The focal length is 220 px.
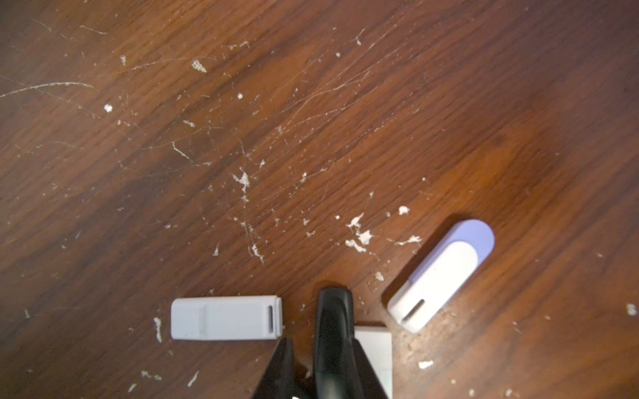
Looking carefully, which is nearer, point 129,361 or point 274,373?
point 274,373

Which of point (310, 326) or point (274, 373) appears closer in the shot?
point (274, 373)

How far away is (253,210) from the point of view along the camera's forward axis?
0.399 feet

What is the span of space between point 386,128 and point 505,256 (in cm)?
8.6

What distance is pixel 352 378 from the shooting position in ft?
0.229

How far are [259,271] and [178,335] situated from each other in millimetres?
49

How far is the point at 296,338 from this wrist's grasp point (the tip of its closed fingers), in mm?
27

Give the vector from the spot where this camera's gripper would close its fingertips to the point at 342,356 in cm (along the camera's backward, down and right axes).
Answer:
(-0.5, 1.0, 1.0)

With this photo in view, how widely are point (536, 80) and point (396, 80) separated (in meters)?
0.071

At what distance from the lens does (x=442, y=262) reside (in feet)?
0.348

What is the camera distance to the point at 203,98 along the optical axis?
0.416 ft

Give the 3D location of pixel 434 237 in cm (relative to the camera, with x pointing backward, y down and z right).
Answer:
(-11.5, 1.3, 5.9)

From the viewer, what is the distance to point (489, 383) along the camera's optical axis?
0.110 metres

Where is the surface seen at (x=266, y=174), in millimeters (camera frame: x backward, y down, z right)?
(-122, -19, -29)

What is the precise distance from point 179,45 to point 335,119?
10.0 centimetres

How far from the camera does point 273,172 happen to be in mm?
122

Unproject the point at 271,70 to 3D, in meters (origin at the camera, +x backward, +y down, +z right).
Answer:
(-0.125, -0.074, -0.027)

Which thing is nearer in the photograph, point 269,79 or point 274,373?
point 274,373

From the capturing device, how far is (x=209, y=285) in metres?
0.121

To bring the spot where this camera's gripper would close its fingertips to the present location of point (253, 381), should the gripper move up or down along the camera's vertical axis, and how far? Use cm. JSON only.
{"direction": "down", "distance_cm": 3.2}

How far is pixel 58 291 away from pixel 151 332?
60mm

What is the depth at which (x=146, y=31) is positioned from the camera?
0.430 feet

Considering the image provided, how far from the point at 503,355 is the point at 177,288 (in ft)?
0.561

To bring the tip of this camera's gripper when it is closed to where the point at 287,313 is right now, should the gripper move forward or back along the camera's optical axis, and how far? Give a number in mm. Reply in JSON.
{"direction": "forward", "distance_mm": 22}

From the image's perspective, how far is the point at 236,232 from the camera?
12.2cm
